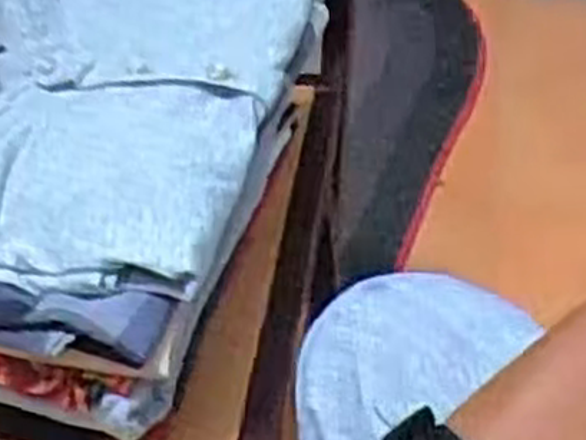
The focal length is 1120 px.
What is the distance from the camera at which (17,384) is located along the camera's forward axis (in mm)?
543

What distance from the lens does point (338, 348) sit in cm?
57.1

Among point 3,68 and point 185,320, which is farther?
point 3,68

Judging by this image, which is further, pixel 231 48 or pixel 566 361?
pixel 231 48

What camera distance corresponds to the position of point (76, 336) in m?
0.511

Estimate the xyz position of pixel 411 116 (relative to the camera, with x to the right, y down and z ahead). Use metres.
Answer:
(0.161, -0.141, 1.539)

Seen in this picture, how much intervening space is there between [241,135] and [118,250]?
0.100 metres

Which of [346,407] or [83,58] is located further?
[83,58]

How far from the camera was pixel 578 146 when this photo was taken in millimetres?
1585

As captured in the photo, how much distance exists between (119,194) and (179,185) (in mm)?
30

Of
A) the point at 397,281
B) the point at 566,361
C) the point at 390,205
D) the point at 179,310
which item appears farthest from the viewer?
the point at 390,205

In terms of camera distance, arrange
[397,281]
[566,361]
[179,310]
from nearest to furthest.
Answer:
[566,361] → [179,310] → [397,281]

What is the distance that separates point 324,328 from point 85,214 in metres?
0.141

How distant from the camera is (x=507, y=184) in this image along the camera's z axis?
1.550 m

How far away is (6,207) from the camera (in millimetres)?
558

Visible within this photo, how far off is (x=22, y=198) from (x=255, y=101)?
134 millimetres

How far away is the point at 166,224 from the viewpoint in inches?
20.91

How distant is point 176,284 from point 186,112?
110mm

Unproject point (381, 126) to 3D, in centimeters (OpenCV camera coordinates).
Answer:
(11.9, -12.6, 151.9)

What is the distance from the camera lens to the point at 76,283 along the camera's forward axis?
52.3 cm

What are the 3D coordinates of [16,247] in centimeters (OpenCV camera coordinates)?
(-13.6, 1.3, 54.1)

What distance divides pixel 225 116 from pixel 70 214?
9.9cm

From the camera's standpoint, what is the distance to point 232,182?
22.29 inches
